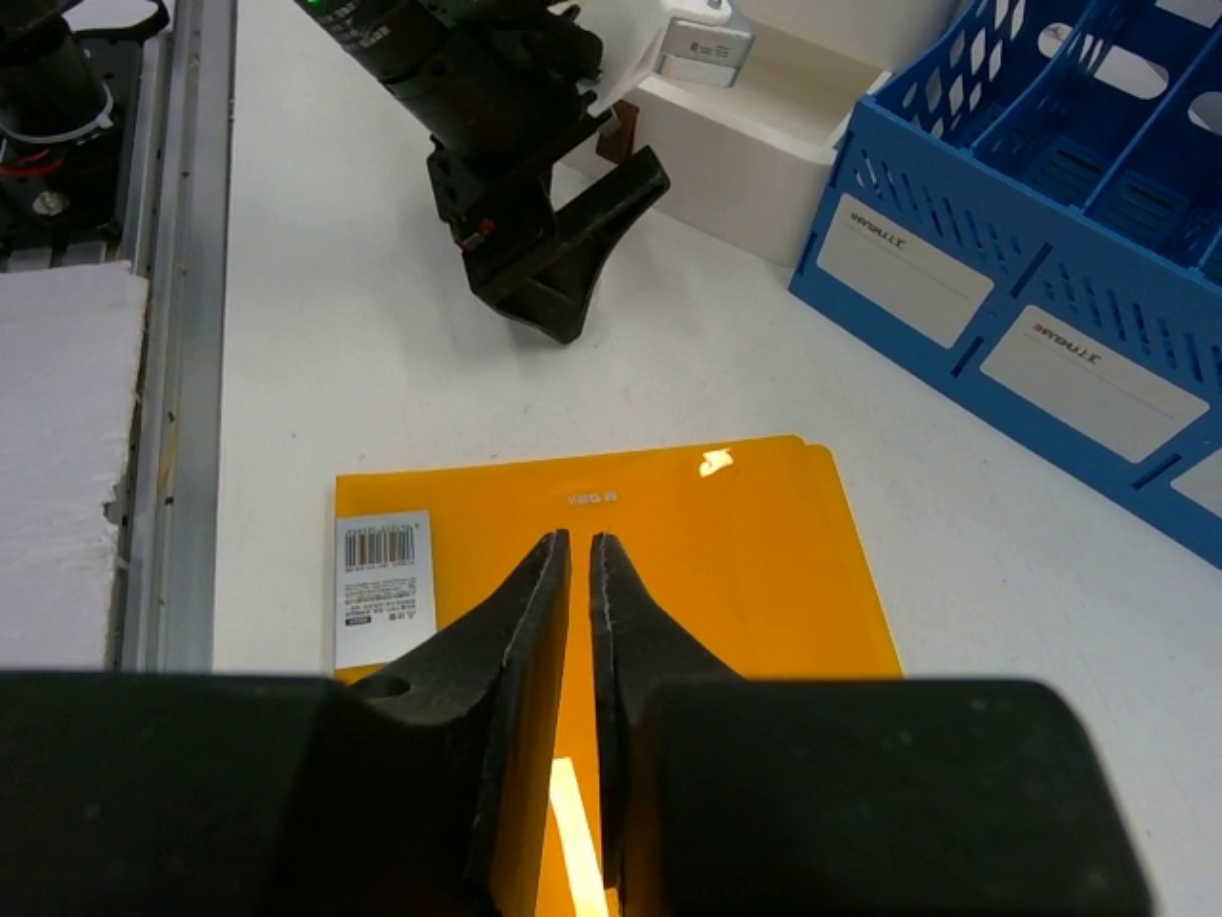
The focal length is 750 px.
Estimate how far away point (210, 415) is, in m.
0.390
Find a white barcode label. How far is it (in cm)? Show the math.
Position in the image: (384, 553)
Edges: (337, 593), (432, 587)
Size in the image = √((432 - 337)² + (593 - 587)²) = 95 px
True size ≈ 4.2 cm
Distance from the camera = focal length × true size / size in the image = 750 × 4.2 / 95 = 33.2 cm
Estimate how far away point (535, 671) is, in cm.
10.1
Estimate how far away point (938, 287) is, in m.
0.373
